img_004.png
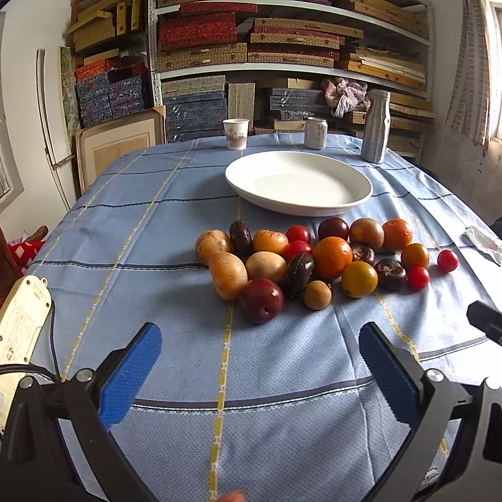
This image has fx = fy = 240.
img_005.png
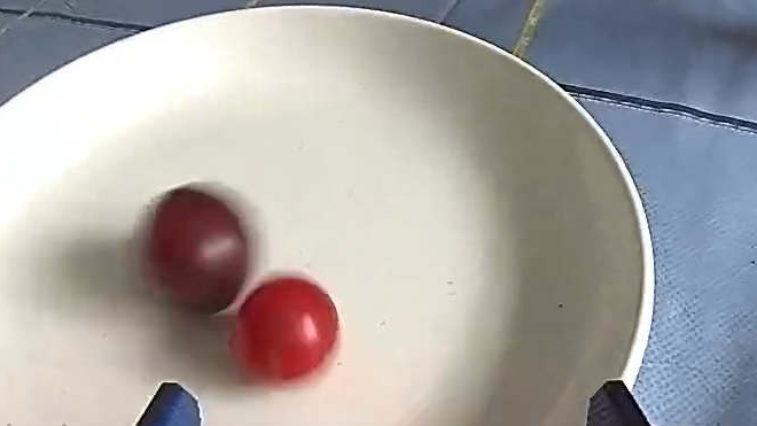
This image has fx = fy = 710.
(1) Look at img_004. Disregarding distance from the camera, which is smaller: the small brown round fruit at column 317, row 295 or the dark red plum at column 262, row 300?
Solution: The small brown round fruit.
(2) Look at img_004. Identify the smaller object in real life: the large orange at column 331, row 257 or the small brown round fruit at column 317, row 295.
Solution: The small brown round fruit.
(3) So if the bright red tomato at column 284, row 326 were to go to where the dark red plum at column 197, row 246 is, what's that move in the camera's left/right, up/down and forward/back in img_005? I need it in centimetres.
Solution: 2.6 centimeters left, 2.1 centimeters up, 0.9 centimeters forward.
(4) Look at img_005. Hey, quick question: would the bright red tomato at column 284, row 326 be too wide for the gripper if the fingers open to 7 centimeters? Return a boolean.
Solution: False
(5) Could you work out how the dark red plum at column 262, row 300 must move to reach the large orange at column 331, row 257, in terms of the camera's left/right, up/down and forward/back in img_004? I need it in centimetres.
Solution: 6.9 centimeters right, 3.6 centimeters up, 3.3 centimeters forward.
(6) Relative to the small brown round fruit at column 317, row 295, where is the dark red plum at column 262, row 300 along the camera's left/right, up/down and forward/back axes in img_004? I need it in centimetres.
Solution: 5.0 centimeters left, 0.1 centimeters down, 1.4 centimeters back.
